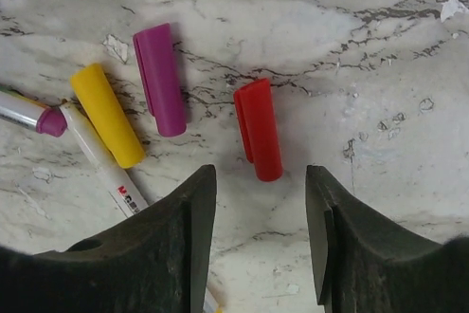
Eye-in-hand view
Is the red cap at (252,98) within a radius of 2 centimeters around the gripper fingertips?
no
How far to the side of the end effector does the pen at (4,102) lie?
Approximately 9.4 centimeters left.
distance left right from fingers to the purple cap at (155,55)?
About 3.5 centimeters left, I think.
